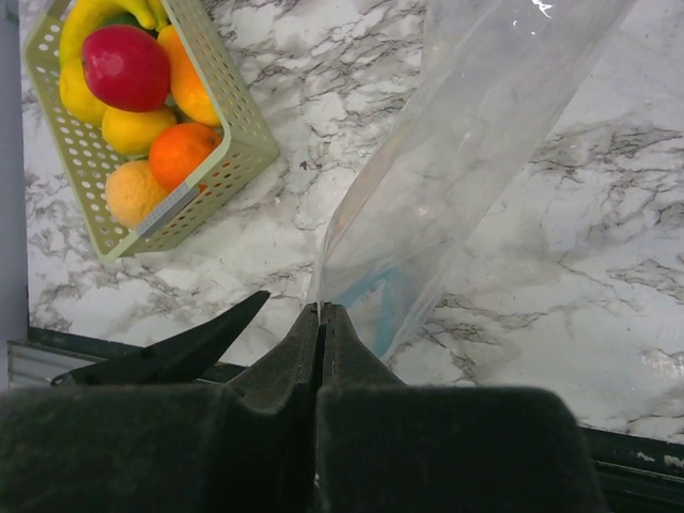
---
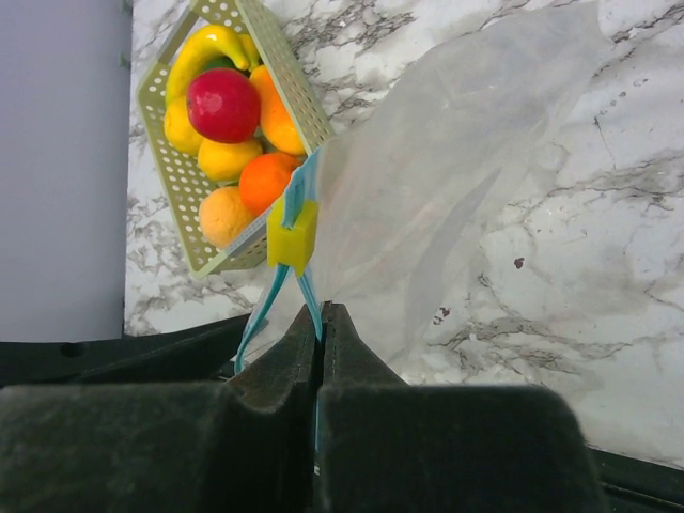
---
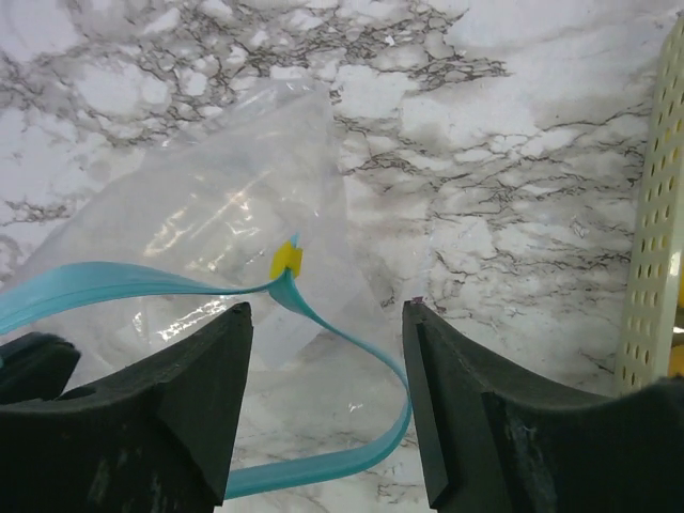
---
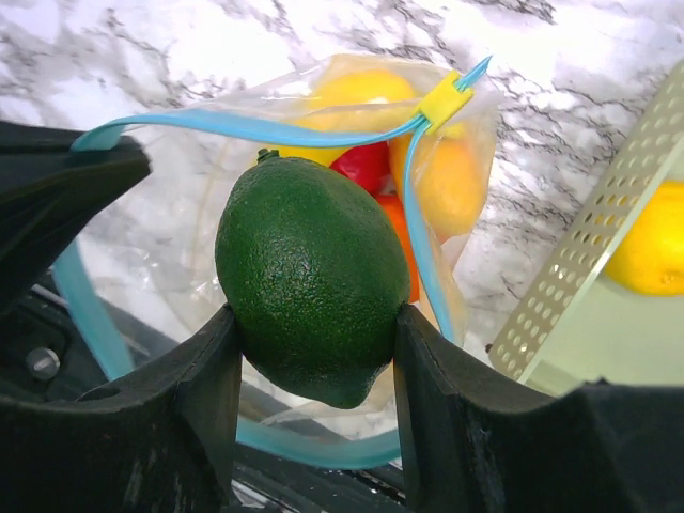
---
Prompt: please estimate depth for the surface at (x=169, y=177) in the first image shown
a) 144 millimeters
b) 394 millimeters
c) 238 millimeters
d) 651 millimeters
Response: b

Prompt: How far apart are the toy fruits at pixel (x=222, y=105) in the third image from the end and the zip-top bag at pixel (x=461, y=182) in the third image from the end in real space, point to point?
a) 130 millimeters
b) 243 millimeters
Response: b

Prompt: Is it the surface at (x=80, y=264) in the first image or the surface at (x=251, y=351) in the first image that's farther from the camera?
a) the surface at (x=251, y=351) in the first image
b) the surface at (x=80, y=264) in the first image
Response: b

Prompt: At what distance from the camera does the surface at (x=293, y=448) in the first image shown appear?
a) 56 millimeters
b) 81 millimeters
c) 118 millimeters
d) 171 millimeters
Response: a

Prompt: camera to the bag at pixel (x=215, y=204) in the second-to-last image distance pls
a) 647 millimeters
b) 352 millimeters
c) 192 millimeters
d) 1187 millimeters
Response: b

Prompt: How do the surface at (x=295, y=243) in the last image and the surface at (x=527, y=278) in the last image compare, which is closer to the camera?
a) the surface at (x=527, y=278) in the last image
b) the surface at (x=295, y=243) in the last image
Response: b

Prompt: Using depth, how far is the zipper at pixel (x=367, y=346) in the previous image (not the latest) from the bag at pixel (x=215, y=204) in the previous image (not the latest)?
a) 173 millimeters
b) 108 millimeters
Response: a

